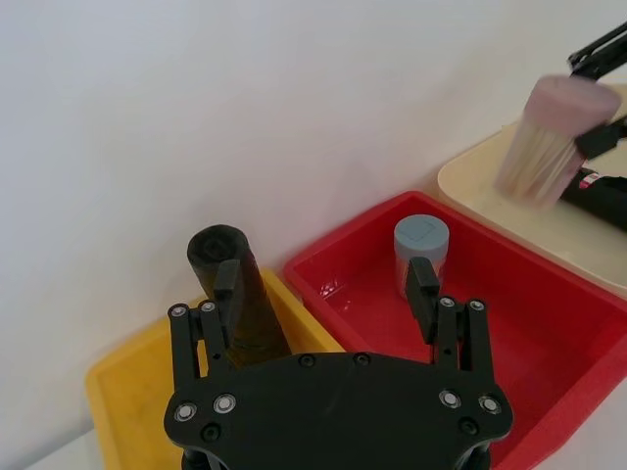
How far away from the viewer does pixel (x=458, y=395) sit? Measure in mm.
=> Around 101 mm
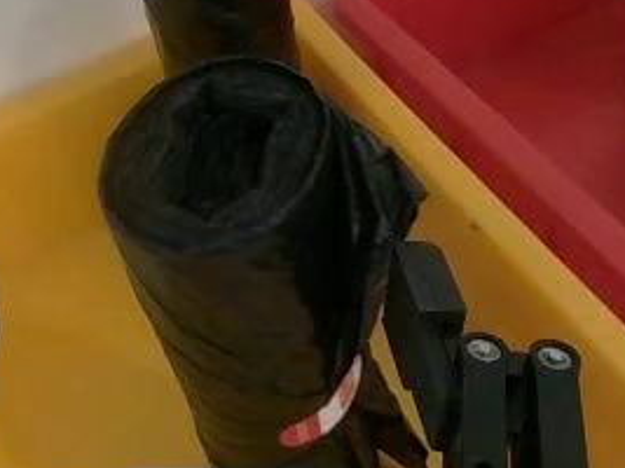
How far away from the viewer does pixel (x=286, y=420) sit? Measure in mm.
=> Around 197 mm
